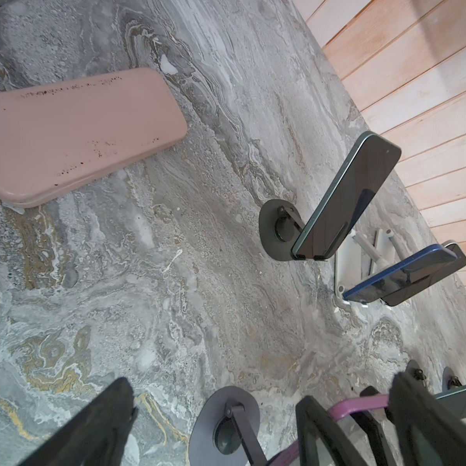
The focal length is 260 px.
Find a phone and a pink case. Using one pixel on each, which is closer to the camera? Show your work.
Phone: at (373, 157), depth ≈ 26.2 cm
Pink case: at (41, 139), depth ≈ 19.4 cm
Comparison: 19.4 < 26.2
Closer to the camera: pink case
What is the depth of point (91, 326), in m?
0.223
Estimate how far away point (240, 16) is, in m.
0.378
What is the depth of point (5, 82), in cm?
21.0
